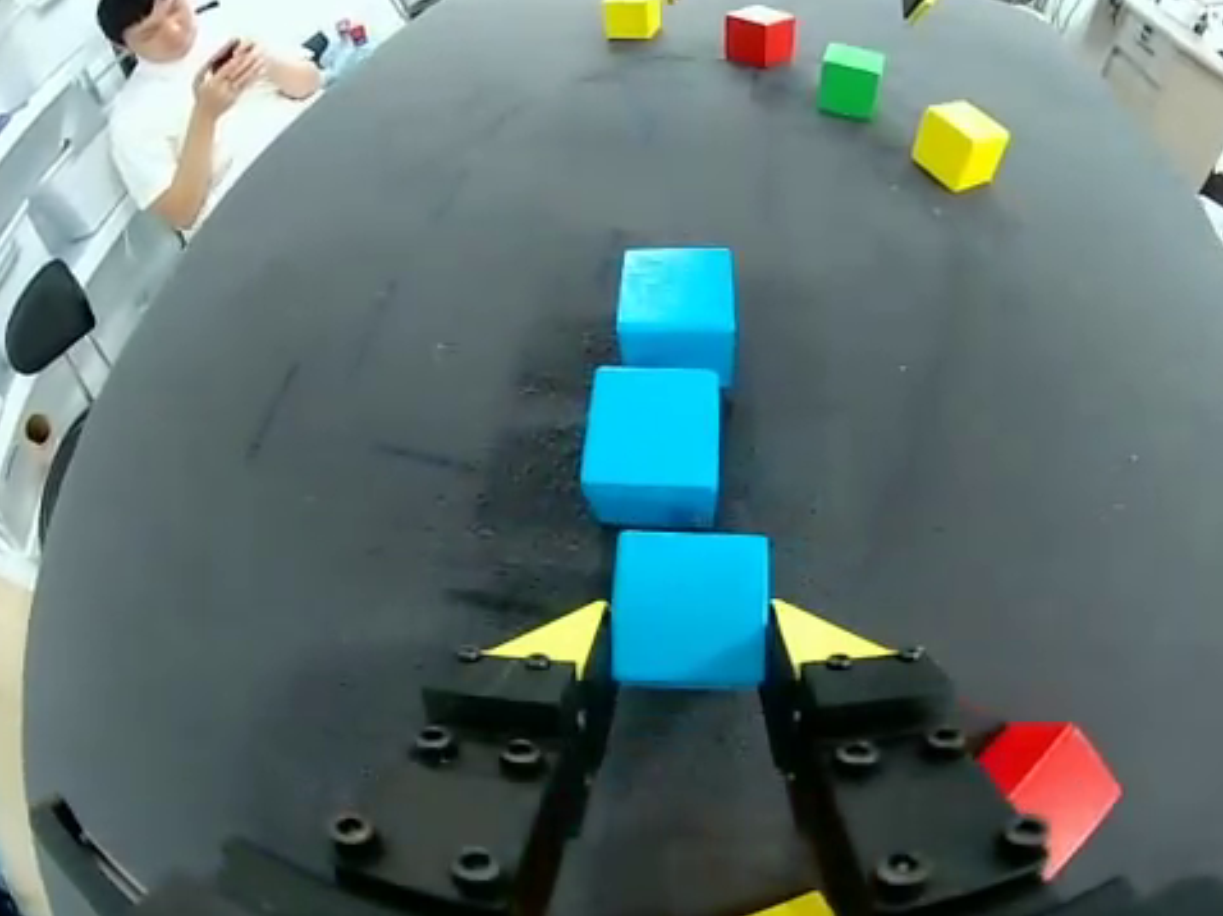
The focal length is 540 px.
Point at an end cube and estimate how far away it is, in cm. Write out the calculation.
Pixel: (692, 600)
Edges: (609, 608), (771, 613)
Apparent size = √((771 - 609)² + (613 - 608)²) = 162 px
Real size ≈ 3.2 cm
Distance from the camera = focal length · real size / apparent size = 540 · 3.2 / 162 = 10.7 cm
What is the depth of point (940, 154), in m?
0.206
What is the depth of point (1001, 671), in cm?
11.5
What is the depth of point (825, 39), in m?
0.300
